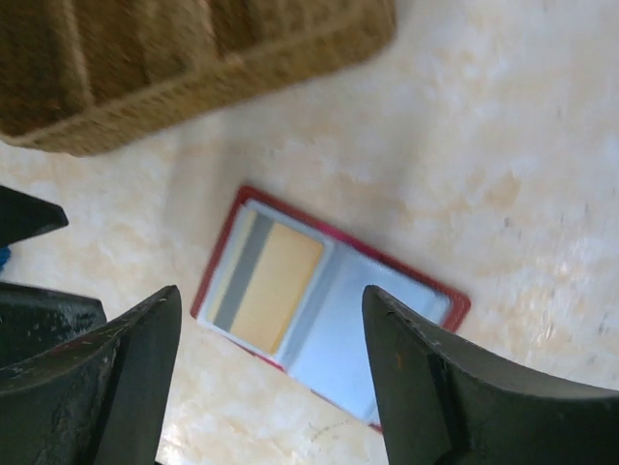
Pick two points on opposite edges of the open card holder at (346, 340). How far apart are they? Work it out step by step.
Physical span ≈ 10.1 cm
Opposite edges: (288, 375), (358, 240)
Apparent span = √((358 − 288)² + (375 − 240)²) = 152 px
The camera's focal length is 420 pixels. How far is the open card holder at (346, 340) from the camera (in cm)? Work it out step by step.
Distance from the camera = focal length × physical span / apparent span = 420 × 10.1 / 152 = 27.9 cm
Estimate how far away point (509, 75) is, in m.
0.220
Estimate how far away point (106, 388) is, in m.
0.082
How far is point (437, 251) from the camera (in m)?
0.244
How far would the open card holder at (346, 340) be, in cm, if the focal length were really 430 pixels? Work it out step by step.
Distance from the camera = focal length × physical span / apparent span = 430 × 10.1 / 152 = 28.6 cm
